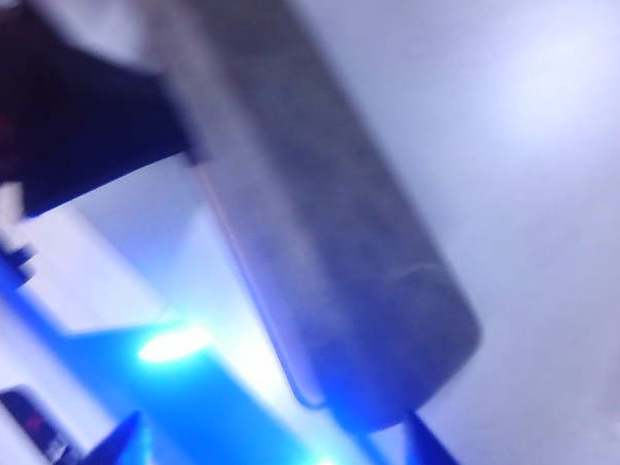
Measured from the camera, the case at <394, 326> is 0.163 m away.
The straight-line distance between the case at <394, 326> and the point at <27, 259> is 0.231 m.
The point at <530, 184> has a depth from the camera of 0.161 m.
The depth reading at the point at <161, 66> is 0.187 m.
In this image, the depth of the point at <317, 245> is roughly 0.168 m.
